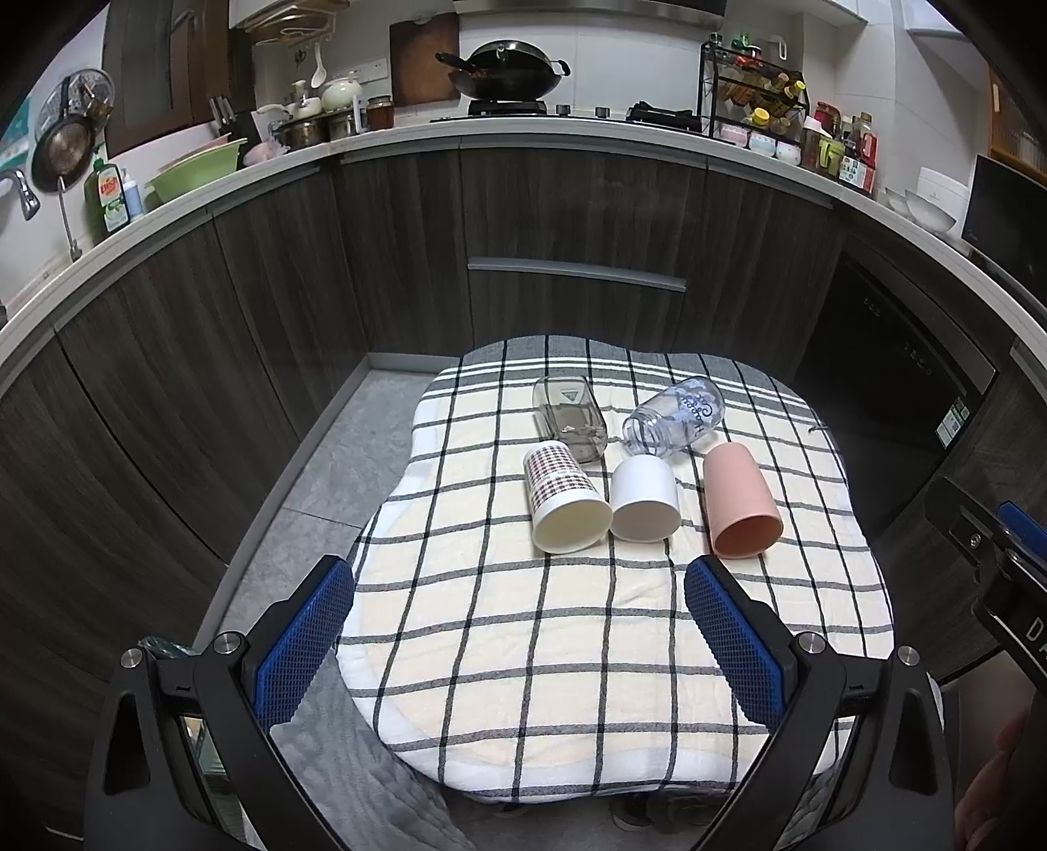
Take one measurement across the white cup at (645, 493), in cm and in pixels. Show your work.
Actual span ≈ 8.5 cm
Edges: (645, 455), (645, 543)
Span in the image = 543 - 455 = 88 px
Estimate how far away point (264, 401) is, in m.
0.834
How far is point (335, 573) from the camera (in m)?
0.095
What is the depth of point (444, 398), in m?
0.525
